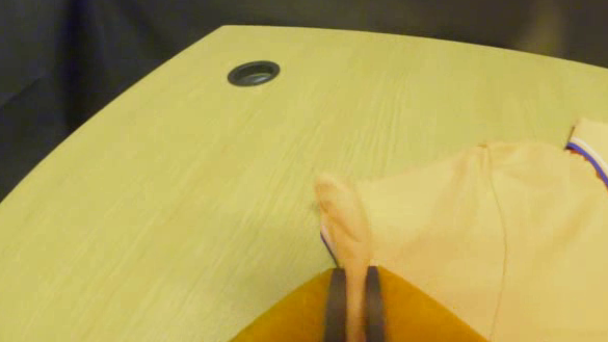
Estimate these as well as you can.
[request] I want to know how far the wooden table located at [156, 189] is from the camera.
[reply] 21.9 cm.
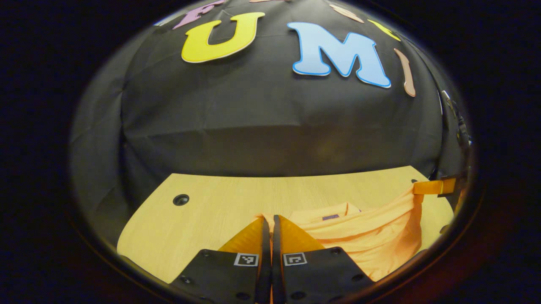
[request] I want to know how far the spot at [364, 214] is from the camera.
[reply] 23.3 cm.
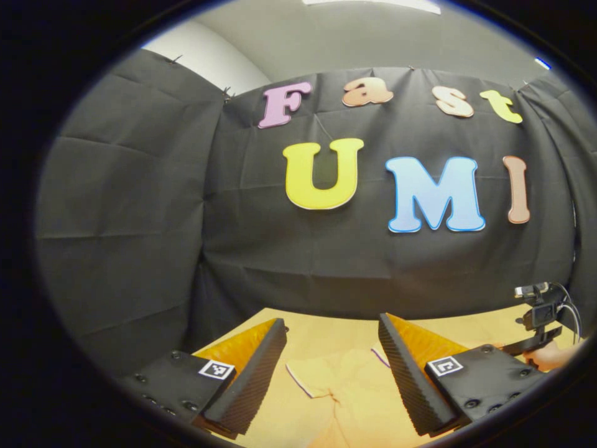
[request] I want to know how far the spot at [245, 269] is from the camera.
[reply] 89.0 cm.
